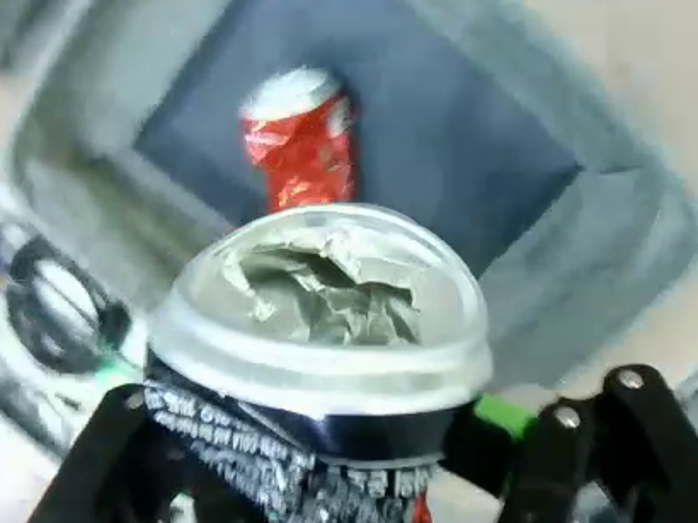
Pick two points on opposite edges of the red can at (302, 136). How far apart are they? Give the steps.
Actual size: about 5.5 cm
Edge pixels: (244, 145), (352, 129)
Size in pixels = sqrt((352 - 244)^2 + (145 - 129)^2) = 109 px
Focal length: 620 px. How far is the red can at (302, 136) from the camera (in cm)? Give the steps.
Depth = focal length * actual size / size in pixels = 620 * 5.5 / 109 = 31.3 cm
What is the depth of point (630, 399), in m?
0.102
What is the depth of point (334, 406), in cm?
9.1
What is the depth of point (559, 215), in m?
0.330
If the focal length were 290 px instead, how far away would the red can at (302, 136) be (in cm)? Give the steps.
Depth = focal length * actual size / size in pixels = 290 * 5.5 / 109 = 14.6 cm
